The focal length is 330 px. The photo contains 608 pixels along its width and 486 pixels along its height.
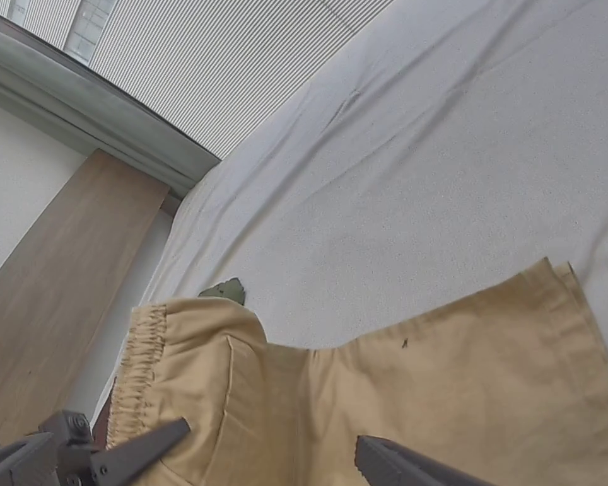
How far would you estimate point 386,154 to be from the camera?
1.578 feet

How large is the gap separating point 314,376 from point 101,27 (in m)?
1.43

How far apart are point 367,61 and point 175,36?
2.530 feet

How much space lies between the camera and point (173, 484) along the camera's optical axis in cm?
15.1

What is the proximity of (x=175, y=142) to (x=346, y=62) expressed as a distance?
0.77 m

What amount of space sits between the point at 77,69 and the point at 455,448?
1.58m

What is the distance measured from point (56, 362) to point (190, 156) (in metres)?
0.97

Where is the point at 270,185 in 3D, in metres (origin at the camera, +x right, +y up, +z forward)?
(-0.073, 0.130, 0.742)

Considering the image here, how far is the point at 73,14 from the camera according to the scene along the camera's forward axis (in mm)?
941

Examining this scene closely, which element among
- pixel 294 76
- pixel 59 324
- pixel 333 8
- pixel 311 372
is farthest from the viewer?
pixel 294 76

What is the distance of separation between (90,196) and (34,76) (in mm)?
558

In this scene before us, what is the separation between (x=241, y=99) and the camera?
1.24m

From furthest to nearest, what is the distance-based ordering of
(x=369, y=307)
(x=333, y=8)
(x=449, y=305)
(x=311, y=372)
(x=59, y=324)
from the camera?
(x=333, y=8) → (x=59, y=324) → (x=369, y=307) → (x=311, y=372) → (x=449, y=305)

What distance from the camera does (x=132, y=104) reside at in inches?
46.33

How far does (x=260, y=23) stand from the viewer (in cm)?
104.5

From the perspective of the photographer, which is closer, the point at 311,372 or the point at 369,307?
the point at 311,372

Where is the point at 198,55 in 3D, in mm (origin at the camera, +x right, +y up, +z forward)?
(-357, 719, 1114)

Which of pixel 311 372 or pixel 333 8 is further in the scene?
pixel 333 8

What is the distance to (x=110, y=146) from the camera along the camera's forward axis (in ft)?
3.95

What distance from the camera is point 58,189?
3.450ft

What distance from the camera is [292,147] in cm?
77.4

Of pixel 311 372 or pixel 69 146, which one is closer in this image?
pixel 311 372

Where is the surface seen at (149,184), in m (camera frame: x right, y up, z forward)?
(-0.675, 0.277, 1.342)
